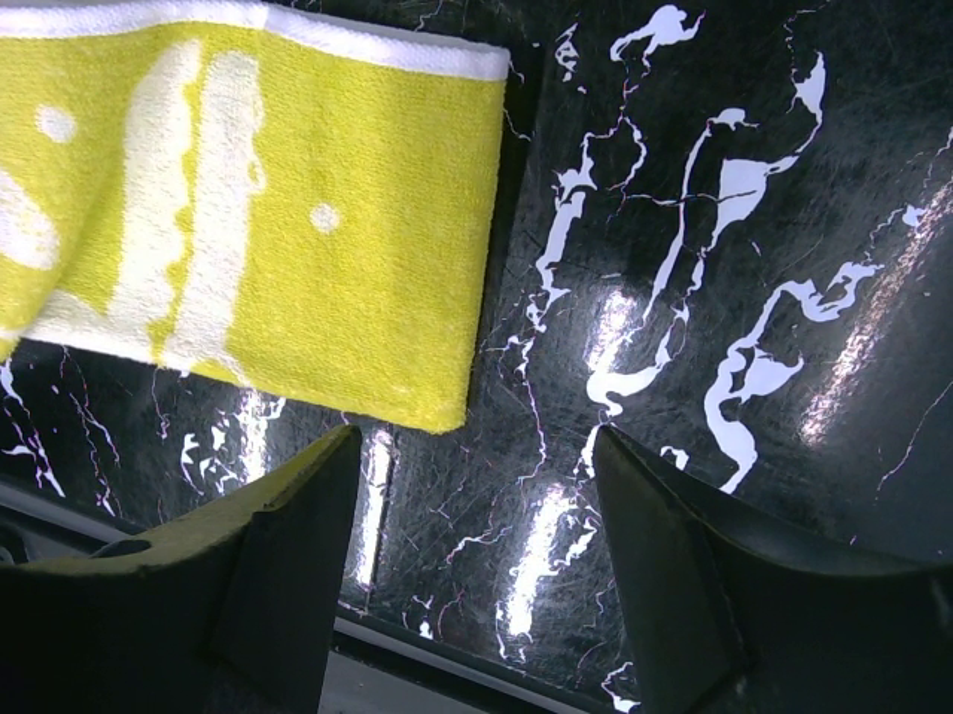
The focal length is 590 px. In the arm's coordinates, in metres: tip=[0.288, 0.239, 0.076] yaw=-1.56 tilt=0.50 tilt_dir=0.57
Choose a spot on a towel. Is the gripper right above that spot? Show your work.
Towel: pixel (246, 186)
Where the gripper would land: (529, 338)
Error right in the image ≈ -0.086 m
Error up in the image ≈ 0.054 m
Image right, in the arm's axes = (cos(yaw), sin(yaw)) = (cos(-1.56), sin(-1.56)) = (0.011, -1.000)
Image up, in the arm's axes = (-sin(yaw), cos(yaw)) = (1.000, 0.011)
Move = error right * image right + error up * image up = -0.086 * (0.011, -1.000) + 0.054 * (1.000, 0.011) = (0.053, 0.087) m
Goal = tip + move = (0.288, 0.239) + (0.053, 0.087) = (0.341, 0.326) m
Length of the move = sqrt(0.053^2 + 0.087^2) = 0.102 m
Lined up (within 0.02 m)? 0.102 >= 0.02, so no
